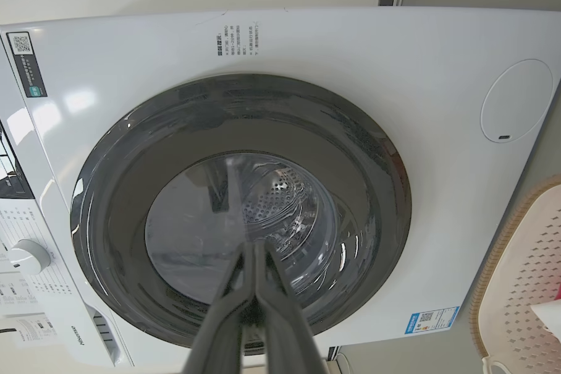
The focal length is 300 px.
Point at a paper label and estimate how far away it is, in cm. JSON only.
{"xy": [426, 321], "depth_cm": 60.5}
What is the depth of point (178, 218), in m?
0.466
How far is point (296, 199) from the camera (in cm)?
47.8
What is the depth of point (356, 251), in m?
0.471
